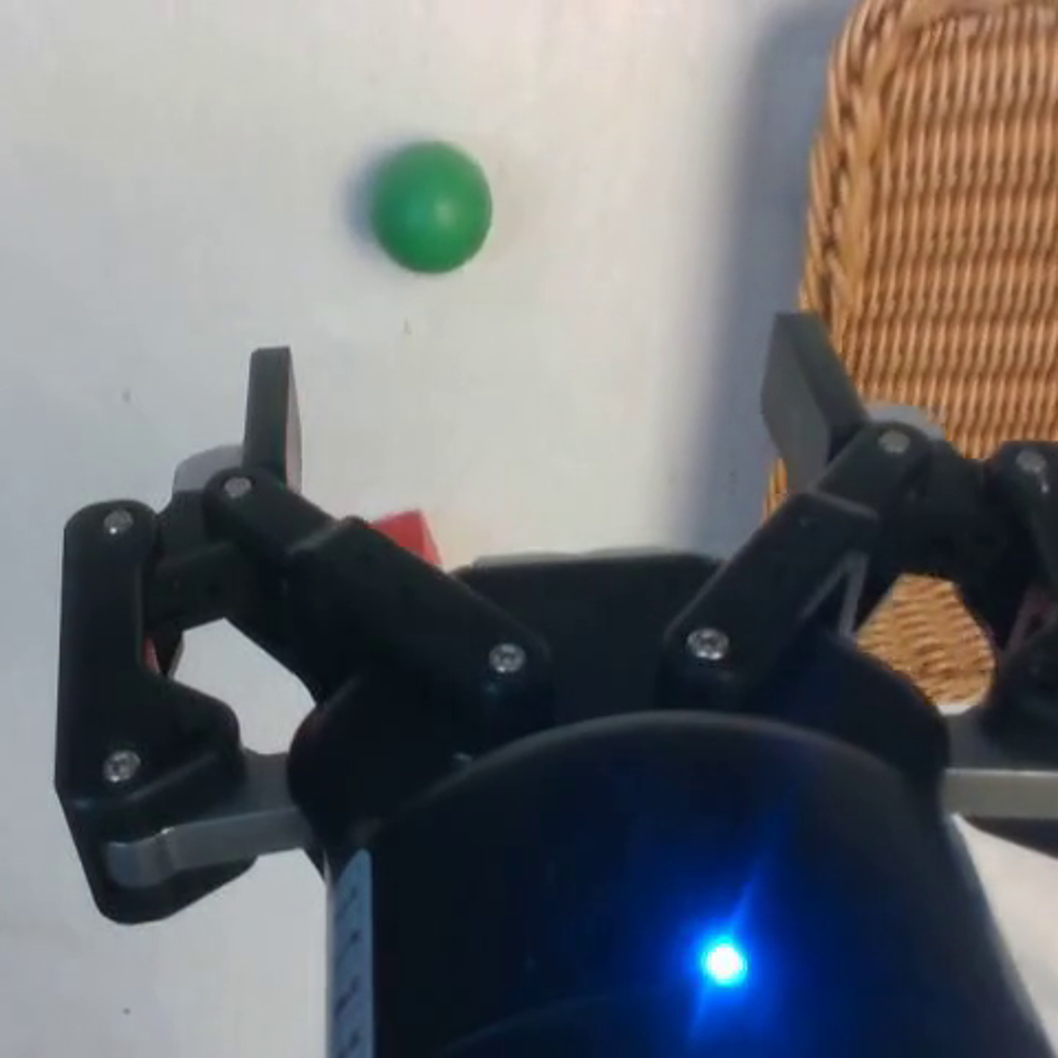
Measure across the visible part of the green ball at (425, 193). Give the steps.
Real size ≈ 4.3 cm
Opposite edges: (425, 142), (425, 274)
Size in pixels = 274 - 142 = 132 px
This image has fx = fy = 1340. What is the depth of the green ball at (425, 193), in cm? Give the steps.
Distance = focal length · real size / size in pixels = 1340 · 4.3 / 132 = 43.7 cm
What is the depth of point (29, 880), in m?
0.704
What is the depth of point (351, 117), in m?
0.469
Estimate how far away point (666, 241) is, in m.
0.501
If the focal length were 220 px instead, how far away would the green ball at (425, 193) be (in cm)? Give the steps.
Distance = focal length · real size / size in pixels = 220 · 4.3 / 132 = 7.2 cm
